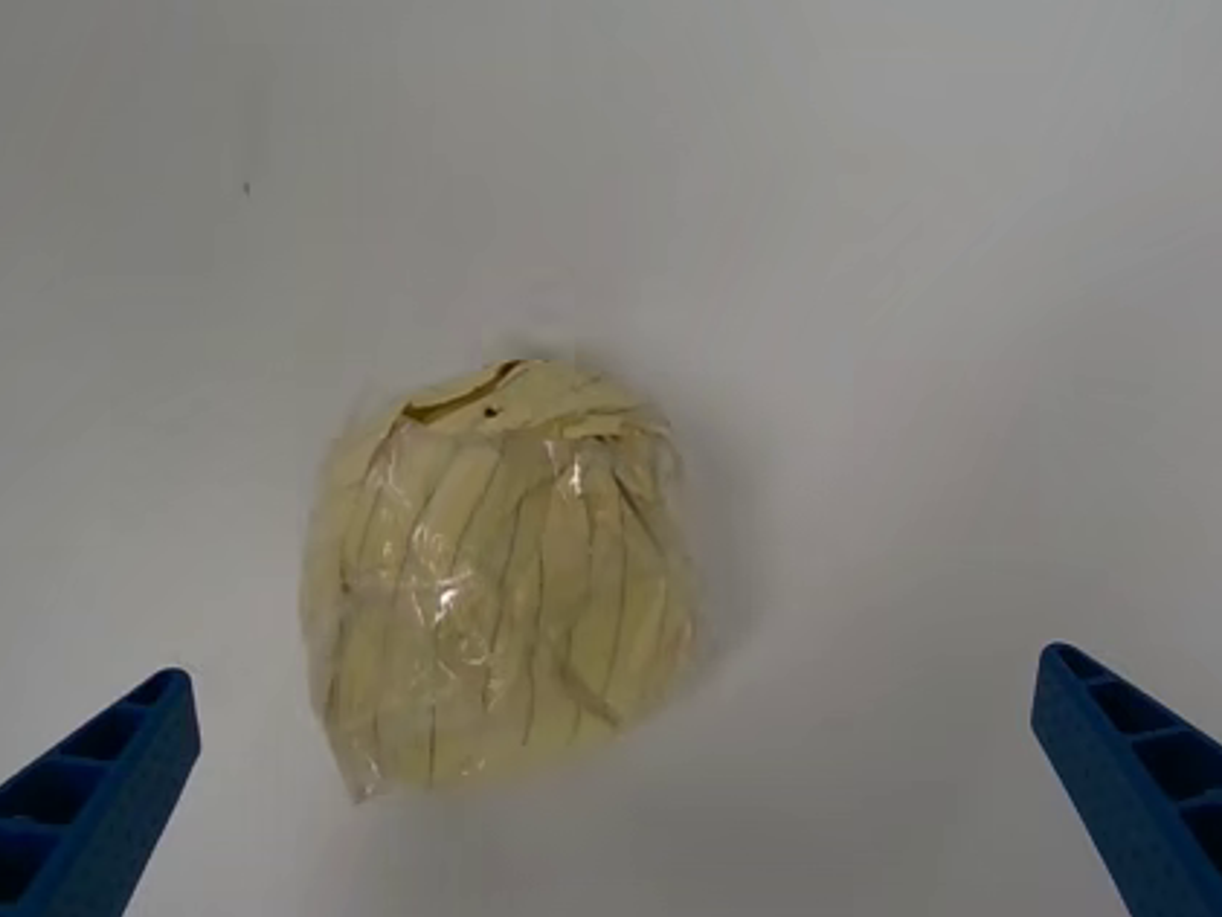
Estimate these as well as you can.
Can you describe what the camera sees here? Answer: A crumpled, pale yellow bundle with thin dark lines and a shiny clear covering lies on a plain light grey surface. Two blue gripper fingers reach in from the lower left and lower right corners, and they are not touching it.
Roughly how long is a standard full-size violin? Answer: About 60 centimetres
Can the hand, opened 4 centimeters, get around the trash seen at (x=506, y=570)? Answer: No
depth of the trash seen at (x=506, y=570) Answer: Roughly 15.3 centimeters
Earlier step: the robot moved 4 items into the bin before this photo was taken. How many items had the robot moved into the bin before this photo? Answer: The robot had moved 4 items into the bin.
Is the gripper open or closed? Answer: The gripper is open, with its two fingers wide apart.
